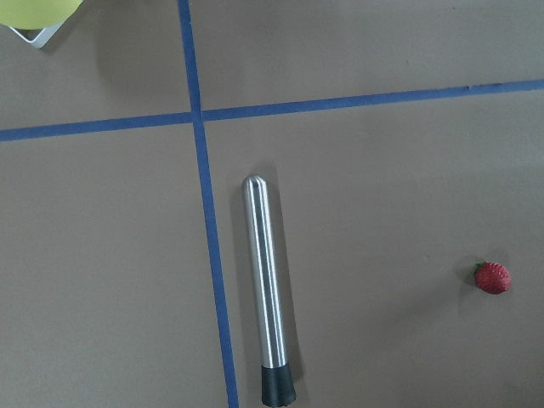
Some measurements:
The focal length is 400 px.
Query: What distance is the point at (399, 110) from the camera at?
Result: About 15.1 in.
Query: What distance is the point at (448, 276) from the camera at?
Result: About 15.5 in.
Query: What distance is the point at (334, 301) from the camera at?
Result: About 15.0 in.
